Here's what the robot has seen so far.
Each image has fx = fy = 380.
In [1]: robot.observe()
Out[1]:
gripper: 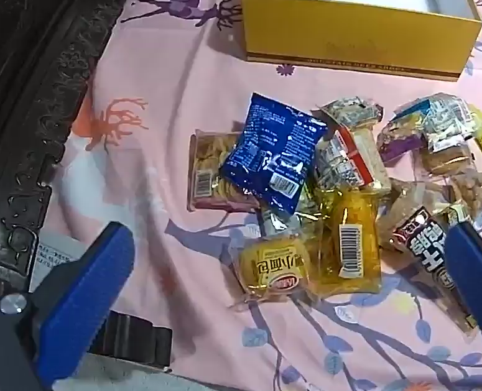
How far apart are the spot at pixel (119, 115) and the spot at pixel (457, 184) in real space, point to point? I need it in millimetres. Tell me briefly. Roughly 440 mm in a straight line.
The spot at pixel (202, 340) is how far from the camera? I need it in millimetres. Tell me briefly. Its depth is about 356 mm.
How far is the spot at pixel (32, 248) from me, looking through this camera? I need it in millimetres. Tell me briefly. 372 mm or so.
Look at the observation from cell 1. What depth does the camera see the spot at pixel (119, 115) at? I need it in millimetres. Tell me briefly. Looks like 491 mm.
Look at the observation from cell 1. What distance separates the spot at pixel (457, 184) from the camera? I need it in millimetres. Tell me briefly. It's about 403 mm away.
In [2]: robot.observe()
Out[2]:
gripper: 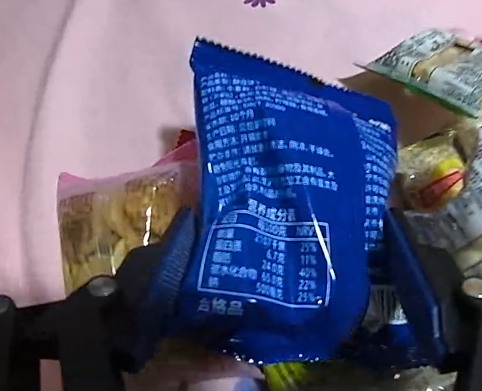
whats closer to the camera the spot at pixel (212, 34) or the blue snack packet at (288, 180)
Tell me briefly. Should be the blue snack packet at (288, 180).
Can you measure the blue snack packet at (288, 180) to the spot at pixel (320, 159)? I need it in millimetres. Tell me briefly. 12 mm
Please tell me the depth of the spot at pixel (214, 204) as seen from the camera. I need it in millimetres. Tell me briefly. Roughly 113 mm.
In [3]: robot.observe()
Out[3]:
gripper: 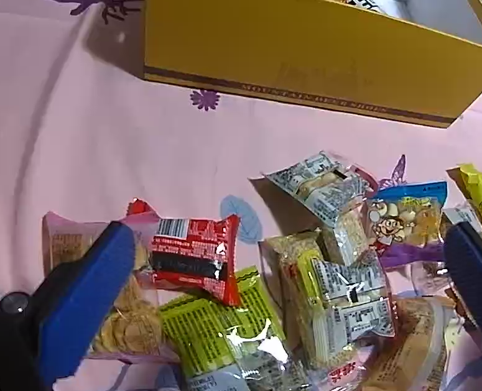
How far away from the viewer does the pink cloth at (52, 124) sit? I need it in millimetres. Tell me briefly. It's about 288 mm away.
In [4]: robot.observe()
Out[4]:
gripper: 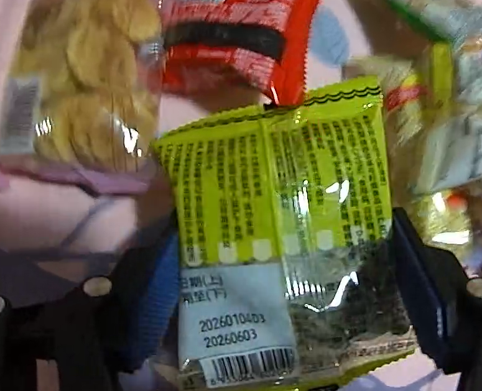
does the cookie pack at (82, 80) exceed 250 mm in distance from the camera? nope
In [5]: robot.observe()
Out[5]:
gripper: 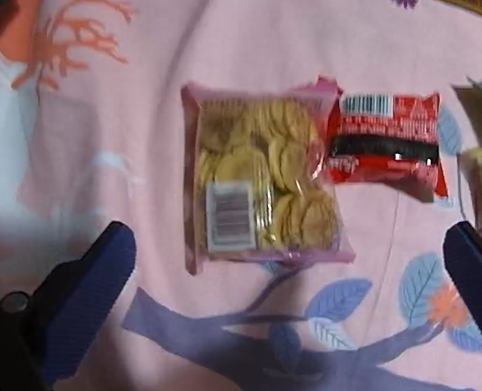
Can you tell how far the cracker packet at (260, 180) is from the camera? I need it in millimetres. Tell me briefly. Approximately 177 mm.
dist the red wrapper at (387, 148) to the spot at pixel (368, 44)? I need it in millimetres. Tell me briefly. The distance is about 93 mm.
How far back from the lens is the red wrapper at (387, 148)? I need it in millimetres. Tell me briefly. Maybe 186 mm.
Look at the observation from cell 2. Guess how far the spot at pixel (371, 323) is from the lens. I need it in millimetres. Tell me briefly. About 107 mm from the camera.
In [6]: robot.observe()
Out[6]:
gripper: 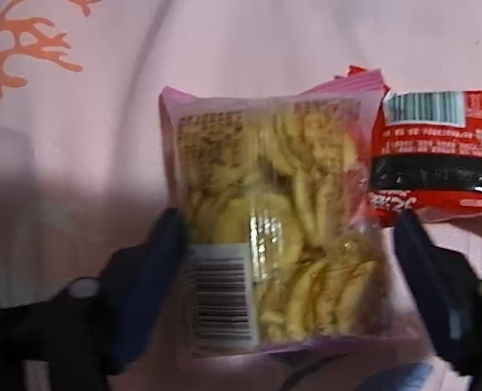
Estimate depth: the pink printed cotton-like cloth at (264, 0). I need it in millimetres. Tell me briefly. Its depth is about 168 mm.
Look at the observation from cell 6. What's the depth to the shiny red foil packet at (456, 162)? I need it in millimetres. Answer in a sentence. The camera is 112 mm from the shiny red foil packet at (456, 162).
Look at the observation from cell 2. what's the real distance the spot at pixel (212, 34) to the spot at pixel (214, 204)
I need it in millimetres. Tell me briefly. ~147 mm
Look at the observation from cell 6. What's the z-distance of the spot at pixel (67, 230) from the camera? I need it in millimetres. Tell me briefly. 136 mm or so.
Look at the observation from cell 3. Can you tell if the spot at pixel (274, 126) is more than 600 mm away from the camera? nope
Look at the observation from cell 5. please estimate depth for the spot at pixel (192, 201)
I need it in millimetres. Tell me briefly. Approximately 206 mm.
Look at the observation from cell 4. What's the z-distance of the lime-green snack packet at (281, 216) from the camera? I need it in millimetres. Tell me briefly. The lime-green snack packet at (281, 216) sits about 109 mm away.
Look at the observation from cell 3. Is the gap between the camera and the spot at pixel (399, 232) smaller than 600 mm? yep
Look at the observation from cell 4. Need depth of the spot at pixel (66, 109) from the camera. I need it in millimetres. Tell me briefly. 126 mm or so.
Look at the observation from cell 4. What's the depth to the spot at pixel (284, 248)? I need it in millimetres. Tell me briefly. 109 mm or so.
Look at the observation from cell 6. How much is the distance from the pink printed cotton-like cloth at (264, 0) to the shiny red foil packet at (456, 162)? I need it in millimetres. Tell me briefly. Looks like 119 mm.
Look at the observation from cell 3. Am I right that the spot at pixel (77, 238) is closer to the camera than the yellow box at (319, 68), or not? yep
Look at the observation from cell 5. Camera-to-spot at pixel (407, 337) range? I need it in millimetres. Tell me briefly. 181 mm from the camera.
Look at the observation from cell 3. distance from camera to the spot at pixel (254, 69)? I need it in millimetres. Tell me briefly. 309 mm or so.
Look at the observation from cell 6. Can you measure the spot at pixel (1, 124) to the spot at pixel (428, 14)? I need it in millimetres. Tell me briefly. 211 mm
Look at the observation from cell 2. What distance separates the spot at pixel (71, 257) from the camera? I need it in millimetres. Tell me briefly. 152 mm or so.
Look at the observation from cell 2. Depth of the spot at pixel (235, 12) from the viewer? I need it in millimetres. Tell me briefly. The depth is 224 mm.
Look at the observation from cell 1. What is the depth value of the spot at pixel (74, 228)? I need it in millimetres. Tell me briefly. I'd estimate 437 mm.
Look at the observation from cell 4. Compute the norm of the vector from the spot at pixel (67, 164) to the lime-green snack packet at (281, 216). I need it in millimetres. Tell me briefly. Around 78 mm, point to point.
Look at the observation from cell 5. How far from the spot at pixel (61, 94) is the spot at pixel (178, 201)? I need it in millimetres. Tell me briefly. It's about 97 mm.
